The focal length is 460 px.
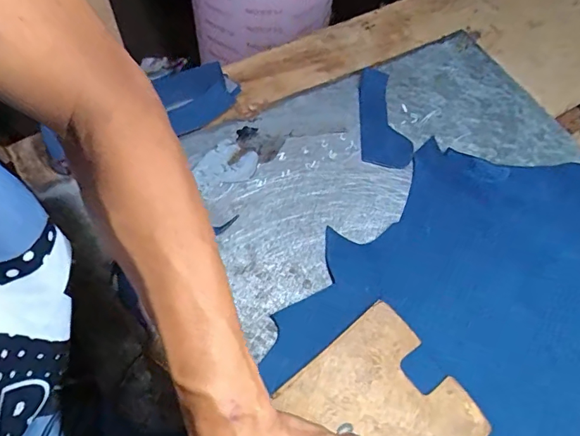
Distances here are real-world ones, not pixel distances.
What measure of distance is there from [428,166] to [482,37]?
0.892 ft

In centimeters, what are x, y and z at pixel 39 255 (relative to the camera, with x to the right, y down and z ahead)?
(-15.5, 2.3, 28.2)

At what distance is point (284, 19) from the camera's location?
0.881 m

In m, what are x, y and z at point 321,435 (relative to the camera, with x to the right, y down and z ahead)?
(0.023, 0.157, 0.329)

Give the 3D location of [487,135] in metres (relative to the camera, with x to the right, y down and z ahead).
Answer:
(0.255, -0.107, 0.588)

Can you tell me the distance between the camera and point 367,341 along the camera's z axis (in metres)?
0.442

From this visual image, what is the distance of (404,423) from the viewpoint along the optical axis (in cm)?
40.8

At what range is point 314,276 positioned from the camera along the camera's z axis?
1.558 feet

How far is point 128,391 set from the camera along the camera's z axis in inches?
16.21

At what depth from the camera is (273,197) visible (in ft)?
1.683

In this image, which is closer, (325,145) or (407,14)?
(325,145)

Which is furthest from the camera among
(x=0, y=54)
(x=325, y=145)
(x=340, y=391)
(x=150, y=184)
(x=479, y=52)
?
(x=479, y=52)

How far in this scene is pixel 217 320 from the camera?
29.1 centimetres

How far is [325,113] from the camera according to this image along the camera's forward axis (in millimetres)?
573

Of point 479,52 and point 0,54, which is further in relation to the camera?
point 479,52

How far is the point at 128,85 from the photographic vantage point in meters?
0.277

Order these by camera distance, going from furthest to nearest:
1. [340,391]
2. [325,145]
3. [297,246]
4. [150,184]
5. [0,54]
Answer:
[325,145] > [297,246] > [340,391] > [150,184] > [0,54]

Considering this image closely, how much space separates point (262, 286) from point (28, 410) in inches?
8.68

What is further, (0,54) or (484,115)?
(484,115)

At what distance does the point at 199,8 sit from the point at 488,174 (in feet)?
2.204

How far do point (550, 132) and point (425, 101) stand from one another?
0.167 metres

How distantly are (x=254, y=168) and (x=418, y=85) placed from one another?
0.861 ft

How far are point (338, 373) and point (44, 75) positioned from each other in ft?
1.103
